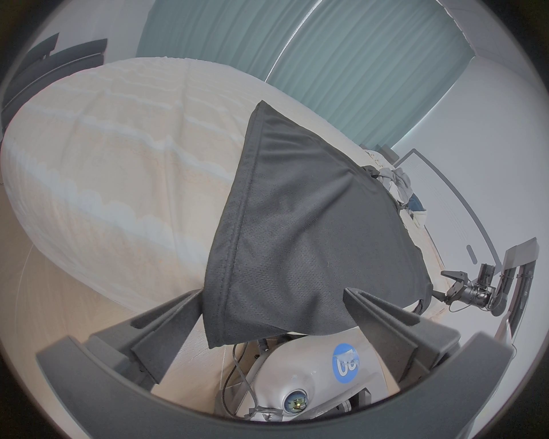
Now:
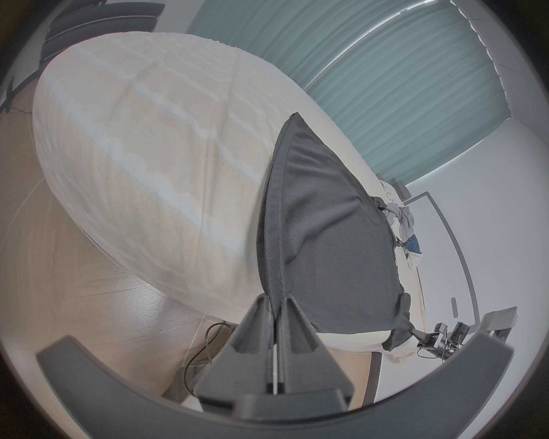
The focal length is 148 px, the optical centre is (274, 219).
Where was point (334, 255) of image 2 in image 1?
[342, 237]
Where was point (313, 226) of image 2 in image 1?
[311, 212]
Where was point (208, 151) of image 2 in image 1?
[167, 161]
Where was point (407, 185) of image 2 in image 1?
[392, 148]
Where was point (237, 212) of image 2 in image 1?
[215, 220]
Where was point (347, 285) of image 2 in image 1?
[365, 266]
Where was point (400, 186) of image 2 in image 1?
[386, 150]
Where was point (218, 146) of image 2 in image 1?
[178, 153]
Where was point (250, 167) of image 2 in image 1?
[221, 165]
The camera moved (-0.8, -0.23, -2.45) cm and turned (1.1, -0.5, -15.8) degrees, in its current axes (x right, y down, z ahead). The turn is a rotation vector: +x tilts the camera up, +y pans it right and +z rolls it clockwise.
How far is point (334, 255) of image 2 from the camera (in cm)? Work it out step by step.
Same point in image 1: (342, 237)
Lens distortion: small
Without the rotation = (342, 237) rotated by (-1.1, 0.5, 15.8) degrees = (336, 258)
Parallax in y = 258 - 255 = 3 px, too small to triangulate
Depth: about 19.2 cm
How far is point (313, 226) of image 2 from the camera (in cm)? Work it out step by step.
Same point in image 1: (311, 212)
Lens distortion: small
Without the rotation = (311, 212) rotated by (-1.1, 0.5, 15.8) degrees = (312, 225)
Parallax in x = 312 - 313 = -1 px, too small to triangulate
Depth: about 17.9 cm
